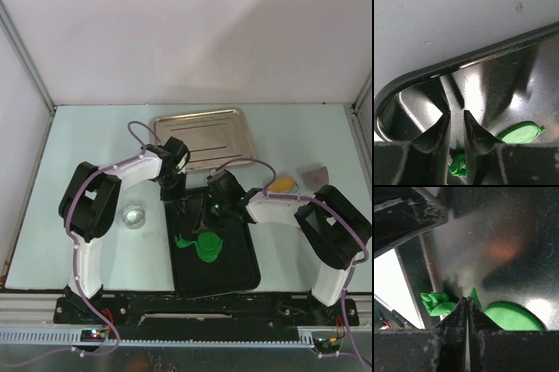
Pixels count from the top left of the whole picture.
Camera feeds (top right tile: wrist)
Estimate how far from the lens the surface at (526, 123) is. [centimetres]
Maybe 21.3 centimetres.
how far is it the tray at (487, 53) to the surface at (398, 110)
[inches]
Roughly 3.1 inches in a straight line.
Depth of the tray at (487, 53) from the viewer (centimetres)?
Estimated at 11.2 centimetres.
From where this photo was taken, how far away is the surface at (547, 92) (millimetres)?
177 millimetres from the camera.
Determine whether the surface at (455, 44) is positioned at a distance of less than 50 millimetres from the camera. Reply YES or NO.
NO
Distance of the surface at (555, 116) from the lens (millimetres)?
The surface at (555, 116) sits about 226 millimetres away.
